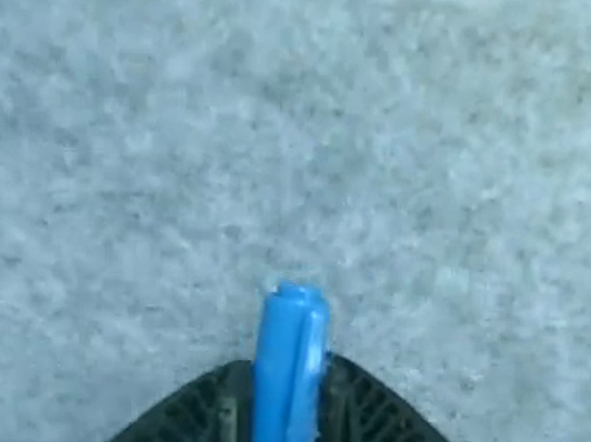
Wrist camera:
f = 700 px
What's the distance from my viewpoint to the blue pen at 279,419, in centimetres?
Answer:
12.1
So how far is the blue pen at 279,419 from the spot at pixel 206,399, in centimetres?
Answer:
1.4
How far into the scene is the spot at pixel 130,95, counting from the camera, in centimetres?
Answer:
14.4
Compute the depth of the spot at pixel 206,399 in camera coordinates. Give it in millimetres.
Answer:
115
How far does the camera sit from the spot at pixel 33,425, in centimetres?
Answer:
15.3
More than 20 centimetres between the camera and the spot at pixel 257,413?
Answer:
no
